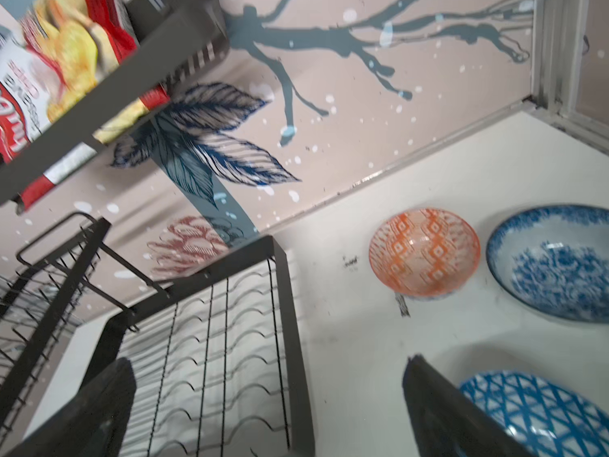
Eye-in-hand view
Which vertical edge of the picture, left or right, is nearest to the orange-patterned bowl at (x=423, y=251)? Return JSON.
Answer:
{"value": "right"}
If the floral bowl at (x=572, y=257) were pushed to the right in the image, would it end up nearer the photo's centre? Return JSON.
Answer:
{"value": "no"}
